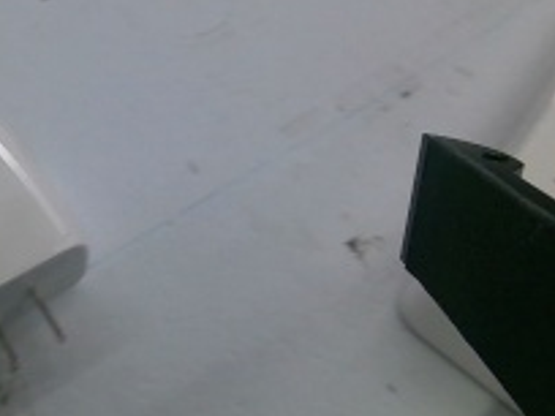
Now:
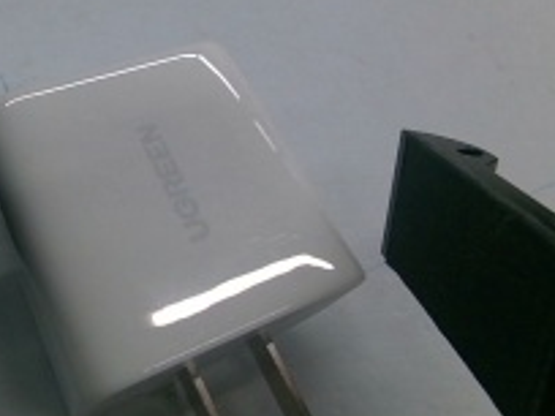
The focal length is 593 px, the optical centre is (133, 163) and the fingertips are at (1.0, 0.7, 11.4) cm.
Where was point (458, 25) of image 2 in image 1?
[200, 69]
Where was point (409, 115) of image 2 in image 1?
[162, 137]
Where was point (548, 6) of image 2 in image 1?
[266, 44]
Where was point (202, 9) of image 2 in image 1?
[17, 91]
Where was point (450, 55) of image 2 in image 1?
[193, 91]
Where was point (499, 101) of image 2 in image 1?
[226, 117]
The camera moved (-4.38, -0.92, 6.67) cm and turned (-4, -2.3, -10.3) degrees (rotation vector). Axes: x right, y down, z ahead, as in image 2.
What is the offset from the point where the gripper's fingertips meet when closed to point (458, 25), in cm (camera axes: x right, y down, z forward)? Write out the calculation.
Same point in image 1: (200, 69)
Lens distortion: small
Without the rotation = (200, 69) rotated by (4, 2.3, 10.3) degrees = (245, 42)
Parallax in x = 245 - 458 = -213 px
Pixels from centre = 245 - 133 = 112 px
Depth = (focal length × move right - pixels from centre × move ahead) / parallax = (593 × (-4.38) - 112 × 6.67) / (-213) = (-2597.34 - 747.04) / (-213) = -3344.38 / (-213) = 15.7 cm
Right of the camera = (x - centre x) × depth / focal length = (458 - 133) × 15.7 / 593 = 8.6 cm
Down from the camera = (y - centre y) × depth / focal length = (25 - 163) × 15.7 / 593 = -3.7 cm
From the fingertips = (right, down, depth) - fingertips = (8.6, -3.7, 15.7) - (1.0, 0.7, 11.4) = (7.6, -4.4, 4.3) cm
Between the fingers? no
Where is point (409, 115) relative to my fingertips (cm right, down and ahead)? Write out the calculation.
Same point in image 1: (162, 137)
Lens distortion: small
Without the rotation = (162, 137) rotated by (4, 2.3, 10.3) degrees = (194, 103)
Parallax in x = 194 - 409 = -215 px
Pixels from centre = 194 - 133 = 61 px
Depth = (focal length × move right - pixels from centre × move ahead) / parallax = (593 × (-4.38) - 61 × 6.67) / (-215) = (-2597.34 - 406.87) / (-215) = -3004.21 / (-215) = 14.0 cm
Right of the camera = (x - centre x) × depth / focal length = (409 - 133) × 14.0 / 593 = 6.5 cm
Down from the camera = (y - centre y) × depth / focal length = (115 - 163) × 14.0 / 593 = -1.1 cm
From the fingertips = (right, down, depth) - fingertips = (6.5, -1.1, 14.0) - (1.0, 0.7, 11.4) = (5.5, -1.8, 2.6) cm
Between the fingers? no
